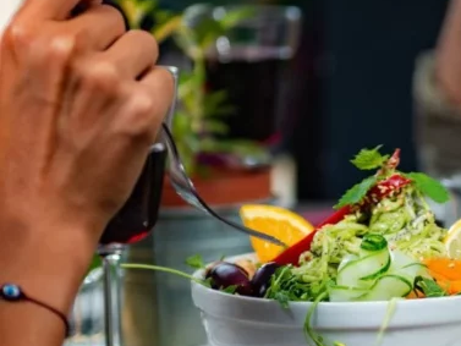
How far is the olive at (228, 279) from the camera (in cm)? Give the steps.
Opposite edges: (205, 271), (251, 281)
Actual span ≈ 2.0 cm
Span in the image = √((251 − 205)² + (281 − 271)²) = 47 px
Focal length ≈ 2550 px
Distance from the camera = focal length × actual span / span in the image = 2550 × 2.0 / 47 = 108.5 cm
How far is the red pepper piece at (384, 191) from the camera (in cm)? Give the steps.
Opposite edges: (358, 203), (407, 177)
Actual span ≈ 2.5 cm
Span in the image = √((407 − 358)² + (203 − 177)²) = 55 px
Distance from the camera = focal length × actual span / span in the image = 2550 × 2.5 / 55 = 115.9 cm
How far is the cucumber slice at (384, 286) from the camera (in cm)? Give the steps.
Opposite edges: (360, 299), (414, 276)
Actual span ≈ 2.4 cm
Span in the image = √((414 − 360)² + (299 − 276)²) = 59 px
Distance from the camera = focal length × actual span / span in the image = 2550 × 2.4 / 59 = 103.7 cm
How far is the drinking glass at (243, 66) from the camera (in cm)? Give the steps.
Opposite edges: (243, 5), (243, 141)
Actual span ≈ 7.9 cm
Span in the image = 141 − 5 = 136 px
Distance from the camera = focal length × actual span / span in the image = 2550 × 7.9 / 136 = 148.1 cm
